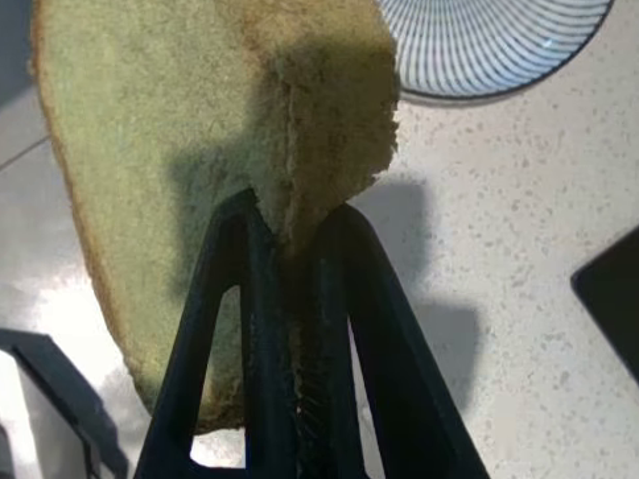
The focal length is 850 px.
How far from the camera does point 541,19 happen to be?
458mm

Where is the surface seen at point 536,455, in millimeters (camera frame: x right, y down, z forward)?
(112, 114, 463)

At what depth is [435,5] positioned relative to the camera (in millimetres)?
455

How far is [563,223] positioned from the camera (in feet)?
1.56

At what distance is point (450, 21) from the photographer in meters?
0.46

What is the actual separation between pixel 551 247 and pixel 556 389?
7.5 cm

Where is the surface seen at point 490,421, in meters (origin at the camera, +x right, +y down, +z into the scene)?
(0.087, 0.096, 0.460)

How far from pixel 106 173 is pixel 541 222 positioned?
0.34 m

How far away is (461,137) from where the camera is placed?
0.47m

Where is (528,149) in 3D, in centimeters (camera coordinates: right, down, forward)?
(10.9, -4.7, 47.4)

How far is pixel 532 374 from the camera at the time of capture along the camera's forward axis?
467 mm

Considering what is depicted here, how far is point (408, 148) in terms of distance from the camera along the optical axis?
45.9 cm

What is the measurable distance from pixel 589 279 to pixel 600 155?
67 millimetres

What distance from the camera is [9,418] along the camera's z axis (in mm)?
968

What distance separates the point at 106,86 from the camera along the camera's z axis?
0.17 meters
